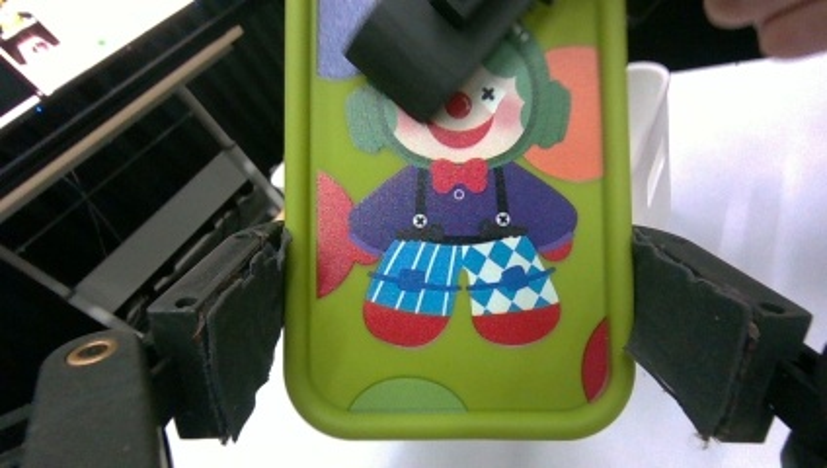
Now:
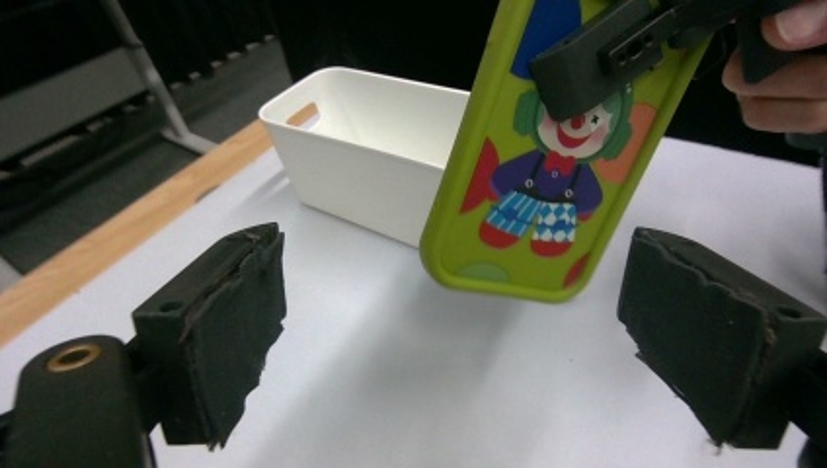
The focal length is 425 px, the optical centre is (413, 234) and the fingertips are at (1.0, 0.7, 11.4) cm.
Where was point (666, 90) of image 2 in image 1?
[594, 16]
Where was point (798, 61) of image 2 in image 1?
out of view
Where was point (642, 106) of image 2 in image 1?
[564, 50]
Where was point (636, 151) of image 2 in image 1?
[597, 115]
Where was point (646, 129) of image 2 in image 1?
[594, 79]
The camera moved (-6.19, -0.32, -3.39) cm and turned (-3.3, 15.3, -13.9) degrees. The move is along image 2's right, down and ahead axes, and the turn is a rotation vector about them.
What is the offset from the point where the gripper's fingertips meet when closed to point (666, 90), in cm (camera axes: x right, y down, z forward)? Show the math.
Match in image 1: (594, 16)
Lens distortion: small
Corrected for the turn = (594, 16) rotated by (3.3, -15.3, 13.9) degrees = (521, 39)
Shift in x = 521 - 666 = -145 px
Pixels from centre = 521 - 413 = 108 px
Depth = (focal length * move right - pixels from centre * move ahead) / shift = (425 * (-6.19) - 108 * (-3.39)) / (-145) = (-2630.75 - (-366.12)) / (-145) = -2264.63 / (-145) = 15.6 cm
Right of the camera = (x - centre x) * depth / focal length = (666 - 413) * 15.6 / 425 = 9.3 cm
Down from the camera = (y - centre y) * depth / focal length = (90 - 234) * 15.6 / 425 = -5.3 cm
Offset = (right, down, depth) - fingertips = (9.3, -5.3, 15.6) - (1.0, 0.7, 11.4) = (8.3, -6.0, 4.2) cm
Between the fingers? no
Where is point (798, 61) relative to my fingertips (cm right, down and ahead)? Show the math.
Match in image 1: out of view, so can't triangulate
Estimated depth ≈ 15.2 cm
Right of the camera = (x - centre x) * depth / focal length = (798 - 413) * 15.2 / 425 = 13.8 cm
Down from the camera = (y - centre y) * depth / focal length = (61 - 234) * 15.2 / 425 = -6.2 cm
Offset = (right, down, depth) - fingertips = (13.8, -6.2, 15.2) - (1.0, 0.7, 11.4) = (12.8, -6.9, 3.8) cm
Between the fingers? no
